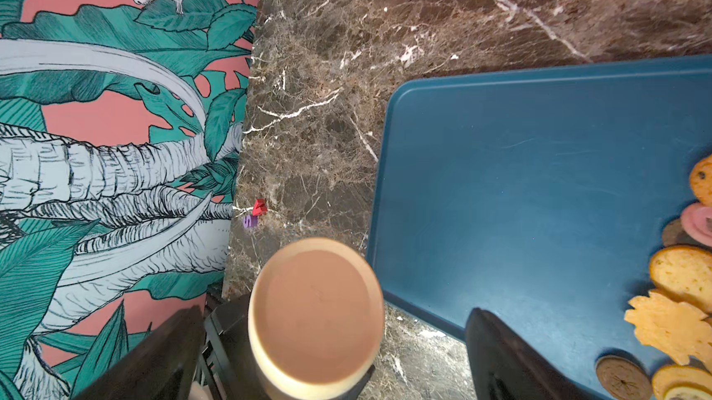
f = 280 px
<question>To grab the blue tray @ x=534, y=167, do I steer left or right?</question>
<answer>That's right.</answer>
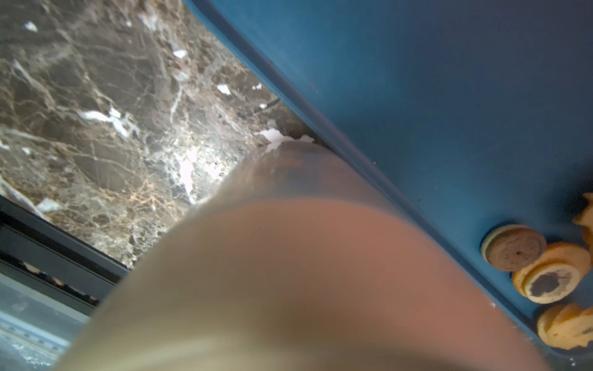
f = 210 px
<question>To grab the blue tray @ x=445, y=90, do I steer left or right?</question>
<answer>That's right.</answer>
